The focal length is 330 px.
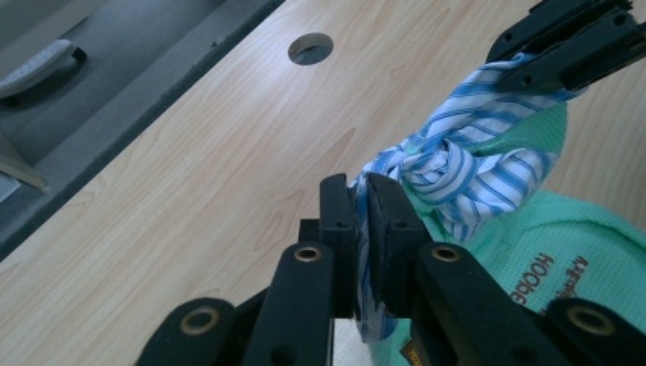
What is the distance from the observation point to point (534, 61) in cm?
11.6

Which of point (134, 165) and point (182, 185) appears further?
point (134, 165)

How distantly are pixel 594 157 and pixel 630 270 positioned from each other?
83 mm

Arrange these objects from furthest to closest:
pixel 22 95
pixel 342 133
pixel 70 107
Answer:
1. pixel 22 95
2. pixel 70 107
3. pixel 342 133

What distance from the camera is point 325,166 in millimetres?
275

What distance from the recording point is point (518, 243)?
0.694 feet

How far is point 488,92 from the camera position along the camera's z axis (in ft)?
0.35

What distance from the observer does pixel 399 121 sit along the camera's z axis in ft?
0.93

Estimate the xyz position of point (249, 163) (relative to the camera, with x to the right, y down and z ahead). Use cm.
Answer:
(-6.4, -1.6, 29.2)

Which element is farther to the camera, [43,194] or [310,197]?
[43,194]

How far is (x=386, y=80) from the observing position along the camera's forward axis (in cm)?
30.6

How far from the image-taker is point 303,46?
35.9 centimetres

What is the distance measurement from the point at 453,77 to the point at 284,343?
298 millimetres

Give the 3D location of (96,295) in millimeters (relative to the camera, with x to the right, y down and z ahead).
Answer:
(-180, 90, 261)

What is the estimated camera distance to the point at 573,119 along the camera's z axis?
0.829 feet

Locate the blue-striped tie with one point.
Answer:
[445,162]

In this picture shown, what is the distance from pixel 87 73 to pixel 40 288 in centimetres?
134.8

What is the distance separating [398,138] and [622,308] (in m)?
0.18
